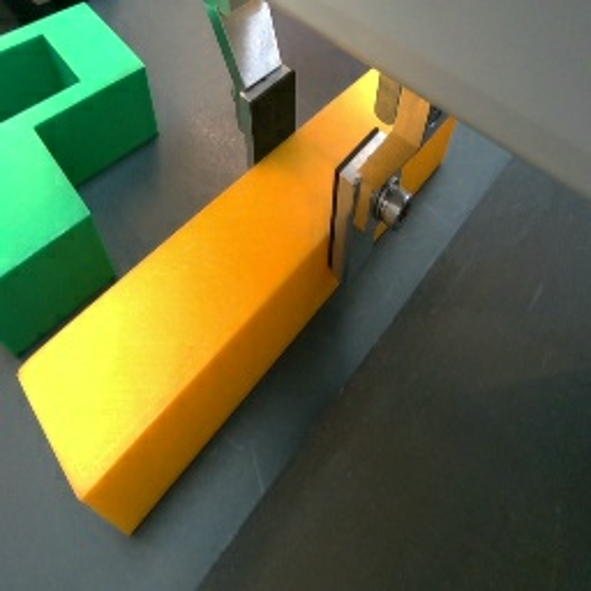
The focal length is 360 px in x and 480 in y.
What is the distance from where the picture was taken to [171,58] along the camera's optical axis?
0.754ft

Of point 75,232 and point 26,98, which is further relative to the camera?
point 26,98

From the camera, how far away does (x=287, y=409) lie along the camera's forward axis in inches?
5.34

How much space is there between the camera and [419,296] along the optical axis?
145 mm

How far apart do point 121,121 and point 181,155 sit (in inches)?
1.21

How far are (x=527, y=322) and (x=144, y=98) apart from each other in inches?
7.14

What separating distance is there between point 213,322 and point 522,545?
8.1cm

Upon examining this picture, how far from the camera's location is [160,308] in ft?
0.351

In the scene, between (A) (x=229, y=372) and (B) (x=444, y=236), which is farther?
(B) (x=444, y=236)

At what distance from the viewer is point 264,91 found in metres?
0.132

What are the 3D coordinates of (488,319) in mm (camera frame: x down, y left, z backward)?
(6, -63, -112)

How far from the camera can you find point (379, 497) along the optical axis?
0.090 meters

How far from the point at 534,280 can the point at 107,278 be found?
0.161 m

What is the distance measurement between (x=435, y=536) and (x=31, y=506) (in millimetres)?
124

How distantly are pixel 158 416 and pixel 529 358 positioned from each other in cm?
9.7

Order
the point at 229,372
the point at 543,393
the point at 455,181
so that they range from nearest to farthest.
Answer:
the point at 543,393, the point at 229,372, the point at 455,181

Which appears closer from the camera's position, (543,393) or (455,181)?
(543,393)

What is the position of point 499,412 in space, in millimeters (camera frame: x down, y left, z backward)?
(21, -52, -87)

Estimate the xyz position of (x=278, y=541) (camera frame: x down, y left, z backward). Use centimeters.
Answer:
(5.1, 0.3, -9.8)

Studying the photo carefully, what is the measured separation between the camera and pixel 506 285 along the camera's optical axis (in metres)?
0.119

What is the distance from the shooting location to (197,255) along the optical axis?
0.115 m

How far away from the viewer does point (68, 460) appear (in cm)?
8.8

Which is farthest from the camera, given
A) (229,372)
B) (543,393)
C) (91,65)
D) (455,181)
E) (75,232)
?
(455,181)
